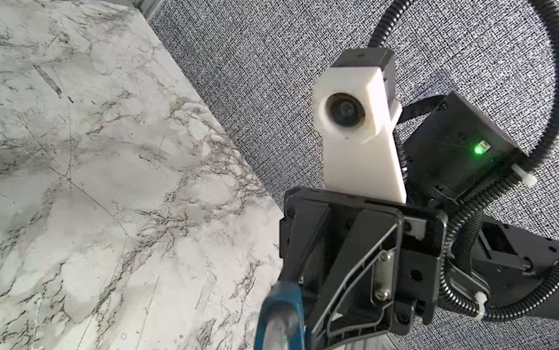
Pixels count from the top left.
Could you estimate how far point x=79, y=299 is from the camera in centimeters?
approx. 31.2 cm
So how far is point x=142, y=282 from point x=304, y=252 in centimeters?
approx. 25.9 cm
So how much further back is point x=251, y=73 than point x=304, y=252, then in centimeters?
approx. 52.6 cm
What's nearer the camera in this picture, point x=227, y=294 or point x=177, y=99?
point x=227, y=294
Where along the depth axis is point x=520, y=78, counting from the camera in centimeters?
approx. 57.1 cm
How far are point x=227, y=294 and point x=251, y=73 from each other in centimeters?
approx. 42.2 cm
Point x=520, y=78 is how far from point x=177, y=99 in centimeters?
approx. 56.9 cm
